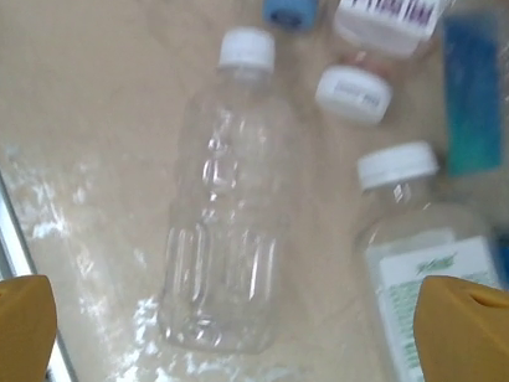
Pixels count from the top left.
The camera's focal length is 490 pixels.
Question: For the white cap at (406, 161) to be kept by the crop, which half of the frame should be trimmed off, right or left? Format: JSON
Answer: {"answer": "left"}

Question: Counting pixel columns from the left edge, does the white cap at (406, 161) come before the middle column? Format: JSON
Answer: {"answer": "no"}

